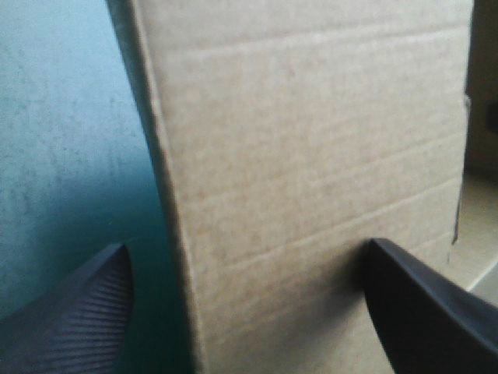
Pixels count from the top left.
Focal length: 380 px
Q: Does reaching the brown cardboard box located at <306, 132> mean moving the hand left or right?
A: My answer: right.
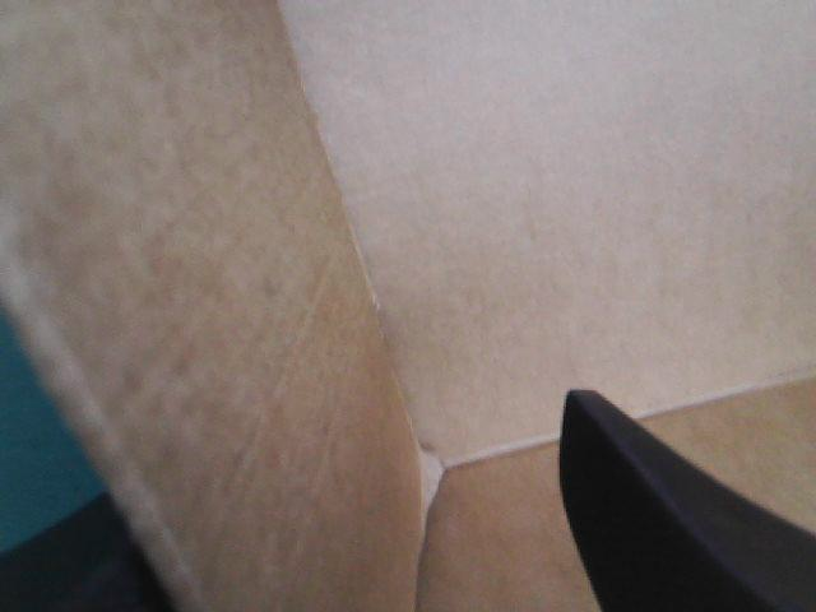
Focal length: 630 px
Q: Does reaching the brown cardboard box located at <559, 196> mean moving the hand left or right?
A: My answer: right.
